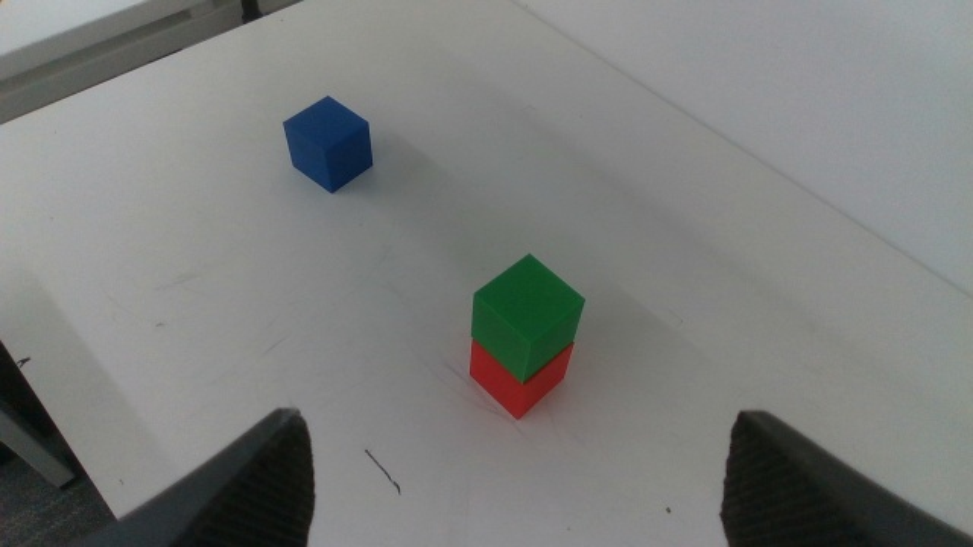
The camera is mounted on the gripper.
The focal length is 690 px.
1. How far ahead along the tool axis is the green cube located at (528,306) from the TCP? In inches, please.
approx. 11.1 in
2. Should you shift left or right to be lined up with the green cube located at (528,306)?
right
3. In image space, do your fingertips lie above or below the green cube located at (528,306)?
below
